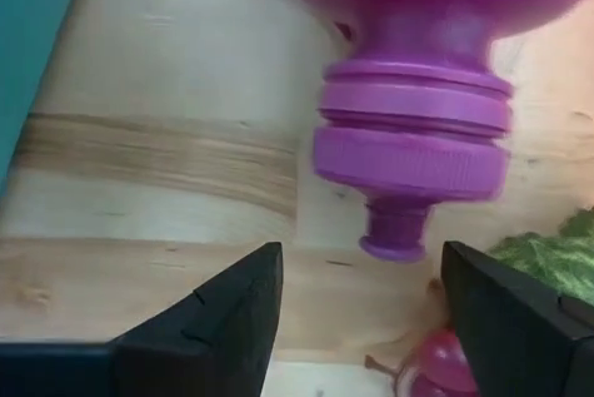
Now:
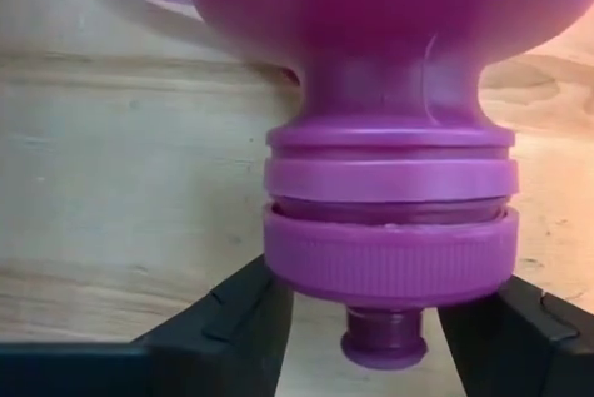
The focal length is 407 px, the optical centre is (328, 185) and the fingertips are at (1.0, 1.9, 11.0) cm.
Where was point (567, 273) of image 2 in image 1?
out of view
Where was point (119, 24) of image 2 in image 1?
out of view
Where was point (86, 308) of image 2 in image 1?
[202, 157]
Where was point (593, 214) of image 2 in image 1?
out of view
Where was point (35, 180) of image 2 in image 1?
[159, 52]
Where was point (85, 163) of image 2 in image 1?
[199, 36]
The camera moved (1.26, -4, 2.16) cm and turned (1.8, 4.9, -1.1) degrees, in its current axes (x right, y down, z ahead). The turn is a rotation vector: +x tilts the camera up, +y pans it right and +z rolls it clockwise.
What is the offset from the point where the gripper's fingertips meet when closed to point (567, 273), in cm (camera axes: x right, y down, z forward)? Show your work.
In image 1: out of view, so can't triangulate
Depth ≈ 12.1 cm
Right of the camera = (x - centre x) × depth / focal length = (567 - 328) × 12.1 / 407 = 7.1 cm
Down from the camera = (y - centre y) × depth / focal length = (273 - 185) × 12.1 / 407 = 2.6 cm
From the fingertips = (right, down, depth) - fingertips = (7.1, 2.6, 12.1) - (1.0, 1.9, 11.0) = (6.1, 0.7, 1.1) cm
Between the fingers? no
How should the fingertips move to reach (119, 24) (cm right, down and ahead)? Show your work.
In image 1: out of view, so can't triangulate
Depth ≈ 10.6 cm
Right of the camera = (x - centre x) × depth / focal length = (119 - 328) × 10.6 / 407 = -5.4 cm
Down from the camera = (y - centre y) × depth / focal length = (24 - 185) × 10.6 / 407 = -4.2 cm
From the fingertips = (right, down, depth) - fingertips = (-5.4, -4.2, 10.6) - (1.0, 1.9, 11.0) = (-6.4, -6.1, -0.4) cm
Between the fingers? no
